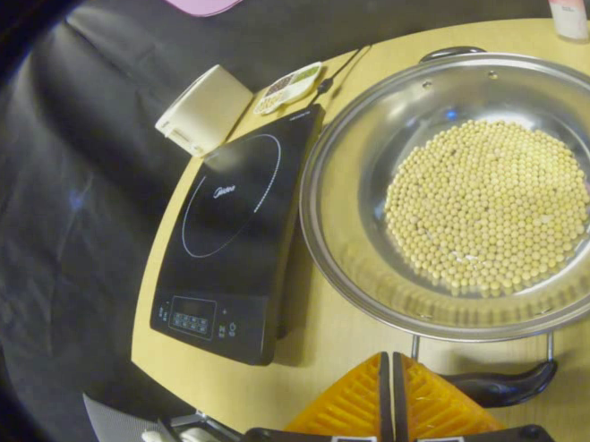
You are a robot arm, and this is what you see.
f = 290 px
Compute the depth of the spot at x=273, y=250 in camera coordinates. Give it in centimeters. 27.0 cm
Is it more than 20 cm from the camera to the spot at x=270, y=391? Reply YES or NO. YES
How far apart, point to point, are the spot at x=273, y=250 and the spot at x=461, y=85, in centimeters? 25.8 cm
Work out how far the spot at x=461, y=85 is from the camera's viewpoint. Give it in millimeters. 219 mm
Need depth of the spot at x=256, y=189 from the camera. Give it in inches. 13.3 in
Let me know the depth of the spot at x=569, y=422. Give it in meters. 0.078 m
